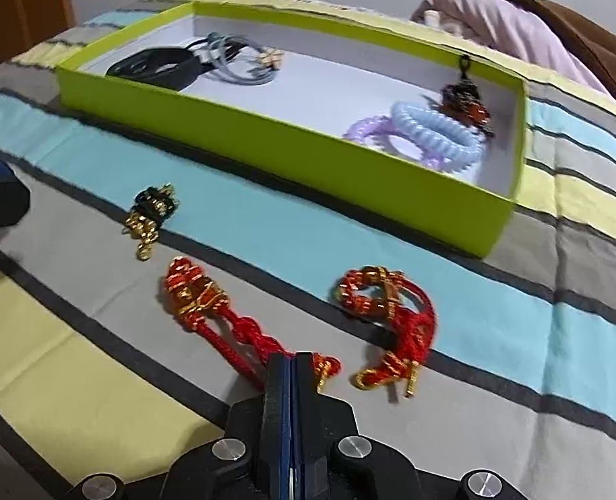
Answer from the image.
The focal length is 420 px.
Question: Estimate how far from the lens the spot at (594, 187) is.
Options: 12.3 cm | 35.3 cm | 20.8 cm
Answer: 20.8 cm

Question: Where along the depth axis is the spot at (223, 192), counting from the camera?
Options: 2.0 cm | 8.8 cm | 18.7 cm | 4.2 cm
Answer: 18.7 cm

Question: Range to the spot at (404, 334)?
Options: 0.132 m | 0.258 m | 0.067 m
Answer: 0.132 m

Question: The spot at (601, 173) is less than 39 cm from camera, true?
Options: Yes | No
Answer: Yes

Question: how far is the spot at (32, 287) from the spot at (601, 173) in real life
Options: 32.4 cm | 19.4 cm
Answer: 32.4 cm

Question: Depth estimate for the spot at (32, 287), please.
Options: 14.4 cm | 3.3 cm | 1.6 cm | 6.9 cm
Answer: 14.4 cm

